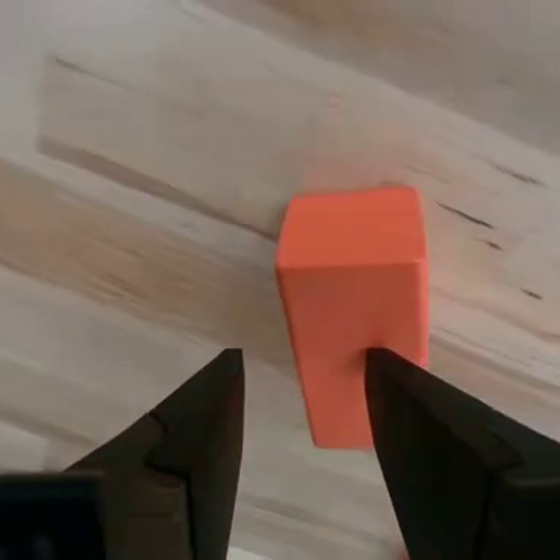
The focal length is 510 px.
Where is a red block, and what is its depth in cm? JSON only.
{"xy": [353, 254], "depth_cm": 9.9}
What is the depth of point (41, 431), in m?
0.20
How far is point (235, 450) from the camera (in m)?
0.09
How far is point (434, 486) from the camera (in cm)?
7.3
